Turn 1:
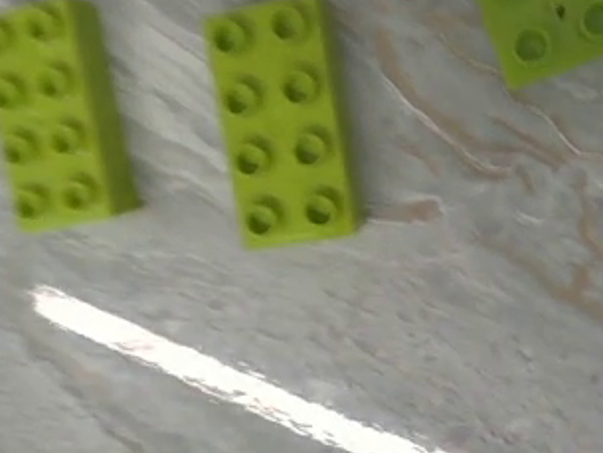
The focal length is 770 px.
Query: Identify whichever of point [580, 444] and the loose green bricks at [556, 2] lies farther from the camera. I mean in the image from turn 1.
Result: Point [580, 444]
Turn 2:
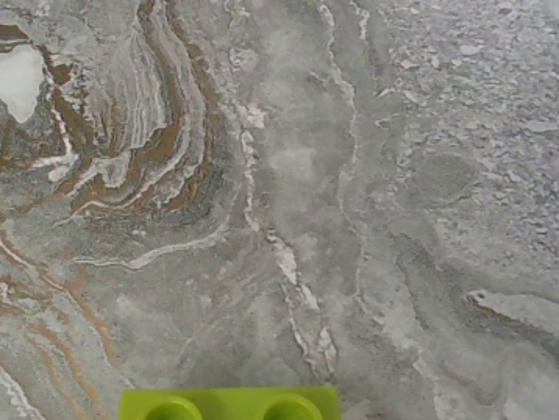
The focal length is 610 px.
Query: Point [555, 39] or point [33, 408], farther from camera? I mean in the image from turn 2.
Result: Point [555, 39]
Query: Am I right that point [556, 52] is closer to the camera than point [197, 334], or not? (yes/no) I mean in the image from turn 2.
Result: No
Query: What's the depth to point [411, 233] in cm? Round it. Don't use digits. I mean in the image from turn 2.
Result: Twelve centimetres
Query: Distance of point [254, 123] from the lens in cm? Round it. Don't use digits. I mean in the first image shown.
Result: Twenty-one centimetres
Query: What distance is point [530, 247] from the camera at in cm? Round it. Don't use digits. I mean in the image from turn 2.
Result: Twelve centimetres
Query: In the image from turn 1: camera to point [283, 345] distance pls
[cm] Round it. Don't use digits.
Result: Twenty-three centimetres
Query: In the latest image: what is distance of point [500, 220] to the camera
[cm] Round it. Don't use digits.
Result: Twelve centimetres
